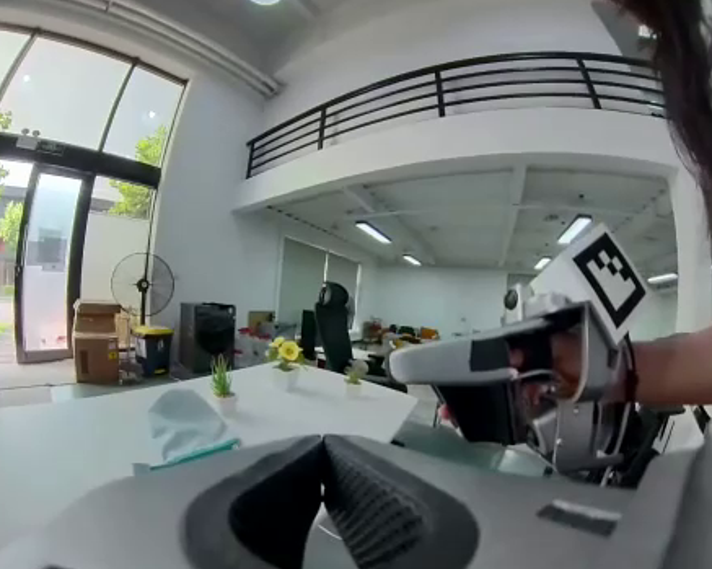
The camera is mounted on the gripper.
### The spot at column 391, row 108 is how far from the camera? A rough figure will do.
It's roughly 9 feet from the lens.

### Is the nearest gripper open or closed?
Closed or nearly closed

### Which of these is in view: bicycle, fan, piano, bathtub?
Fan

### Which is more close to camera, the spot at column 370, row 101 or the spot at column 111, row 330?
The spot at column 111, row 330 sits closer.

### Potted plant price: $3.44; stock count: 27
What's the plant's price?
The potted plant costs $3.44.

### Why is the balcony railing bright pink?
It's black, not pink.

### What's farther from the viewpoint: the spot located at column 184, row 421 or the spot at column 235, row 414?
The spot at column 235, row 414 lies farther out.

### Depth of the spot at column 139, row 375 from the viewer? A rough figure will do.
Somewhere near 6 feet.

